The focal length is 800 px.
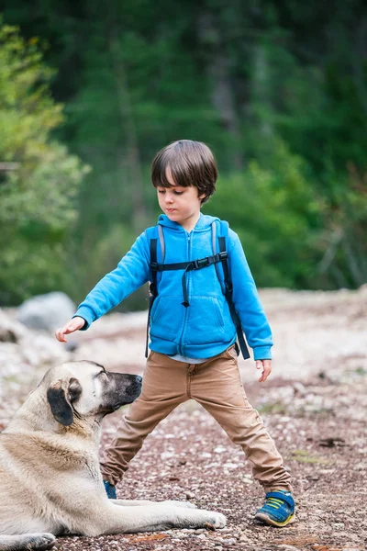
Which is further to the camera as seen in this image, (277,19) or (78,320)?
(277,19)

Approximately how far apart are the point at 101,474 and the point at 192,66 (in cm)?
3815

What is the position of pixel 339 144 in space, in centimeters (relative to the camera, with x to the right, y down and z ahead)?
(684, -572, 3509)

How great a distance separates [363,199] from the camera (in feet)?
90.8

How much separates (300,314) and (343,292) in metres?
5.06

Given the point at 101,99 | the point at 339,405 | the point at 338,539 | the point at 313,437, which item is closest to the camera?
the point at 338,539

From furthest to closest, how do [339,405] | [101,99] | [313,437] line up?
[101,99]
[339,405]
[313,437]

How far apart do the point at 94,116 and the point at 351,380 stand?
97.8 feet

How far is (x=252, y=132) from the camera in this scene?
41906mm

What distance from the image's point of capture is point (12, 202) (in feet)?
65.3

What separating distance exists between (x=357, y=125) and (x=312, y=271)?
7.60m

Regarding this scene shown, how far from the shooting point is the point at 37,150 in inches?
814

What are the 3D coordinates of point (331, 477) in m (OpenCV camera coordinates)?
(1.01, 1.38, 5.46)

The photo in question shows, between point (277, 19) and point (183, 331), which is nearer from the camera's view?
point (183, 331)

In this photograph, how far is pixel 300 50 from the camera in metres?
42.7

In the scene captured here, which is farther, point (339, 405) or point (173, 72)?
point (173, 72)

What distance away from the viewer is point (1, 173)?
20375 mm

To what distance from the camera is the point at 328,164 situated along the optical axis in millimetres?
33969

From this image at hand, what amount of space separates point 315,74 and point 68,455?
131 ft

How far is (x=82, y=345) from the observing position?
1516cm

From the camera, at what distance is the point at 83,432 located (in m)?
4.20

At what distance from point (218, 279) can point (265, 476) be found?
1096 mm

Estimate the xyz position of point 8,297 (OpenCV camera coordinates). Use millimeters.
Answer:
(-5908, 729, 27125)
